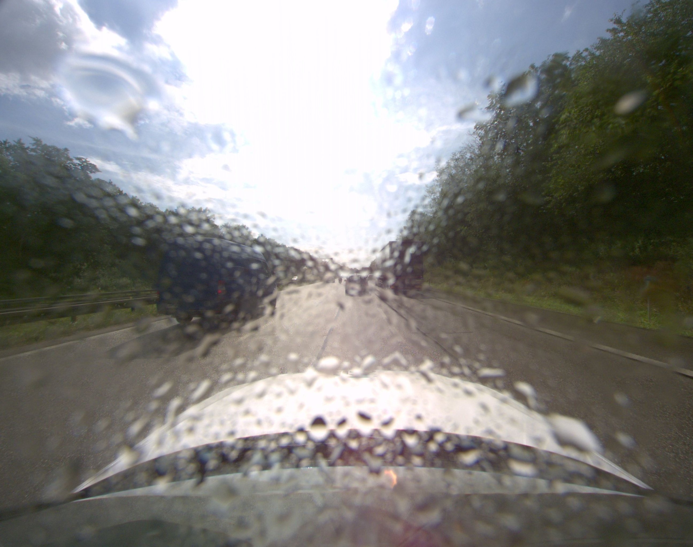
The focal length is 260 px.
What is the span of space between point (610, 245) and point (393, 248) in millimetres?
11821

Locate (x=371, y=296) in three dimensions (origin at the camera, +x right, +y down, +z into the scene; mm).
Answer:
(1350, 1620, 17730)

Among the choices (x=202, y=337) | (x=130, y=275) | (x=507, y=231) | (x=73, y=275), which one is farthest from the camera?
(x=130, y=275)

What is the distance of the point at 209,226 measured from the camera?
65380mm

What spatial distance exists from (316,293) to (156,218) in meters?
50.5

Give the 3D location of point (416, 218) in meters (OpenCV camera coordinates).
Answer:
(13.06, -10.56, 51.78)

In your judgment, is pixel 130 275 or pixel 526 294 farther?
pixel 130 275

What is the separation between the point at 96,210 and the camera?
33.7m

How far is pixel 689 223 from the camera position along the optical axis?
38.1ft

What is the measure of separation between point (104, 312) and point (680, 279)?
2043cm

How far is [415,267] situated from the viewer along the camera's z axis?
1937 centimetres

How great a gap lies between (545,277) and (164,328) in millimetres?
19707

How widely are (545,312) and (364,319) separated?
6725mm

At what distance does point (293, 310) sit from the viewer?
11.2 metres

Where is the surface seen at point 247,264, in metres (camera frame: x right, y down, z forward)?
(-3.71, -0.25, 9.25)

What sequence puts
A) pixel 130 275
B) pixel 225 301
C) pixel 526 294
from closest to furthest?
pixel 225 301 → pixel 526 294 → pixel 130 275

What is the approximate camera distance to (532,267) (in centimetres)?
1893

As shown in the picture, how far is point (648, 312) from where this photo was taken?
9.36 metres

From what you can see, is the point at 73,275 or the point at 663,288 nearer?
the point at 663,288

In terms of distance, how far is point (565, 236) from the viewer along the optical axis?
17.3 meters

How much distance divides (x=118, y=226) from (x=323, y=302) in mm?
54719

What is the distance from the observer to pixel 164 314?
21.8 feet

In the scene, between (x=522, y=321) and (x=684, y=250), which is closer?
(x=522, y=321)
